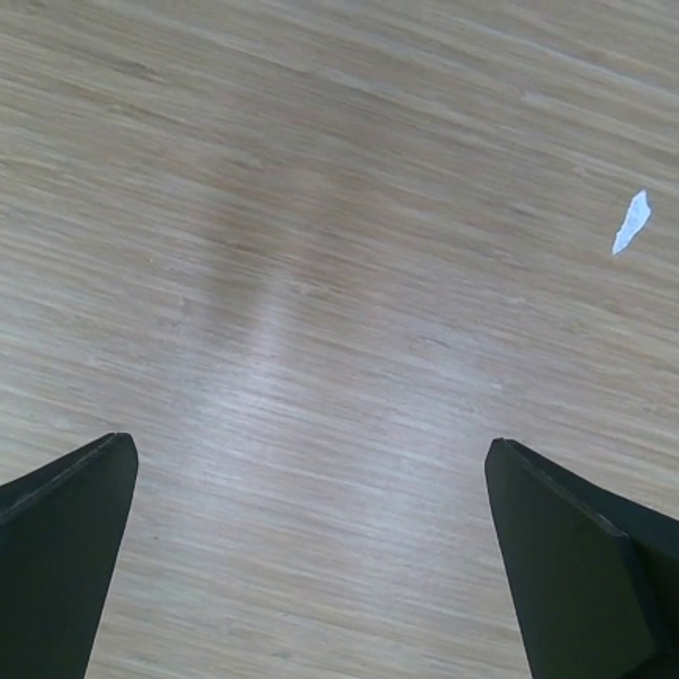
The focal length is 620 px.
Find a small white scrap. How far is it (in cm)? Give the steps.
Pixel: (629, 220)
Endpoints: (622, 252), (647, 192)
Apparent span = sqrt((647 - 622)^2 + (252 - 192)^2) = 65 px
Actual span: about 2.8 cm
Distance = focal length * actual span / apparent span = 620 * 2.8 / 65 = 26.7 cm
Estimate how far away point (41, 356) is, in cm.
28.9
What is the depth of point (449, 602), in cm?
32.3
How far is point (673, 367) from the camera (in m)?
0.293
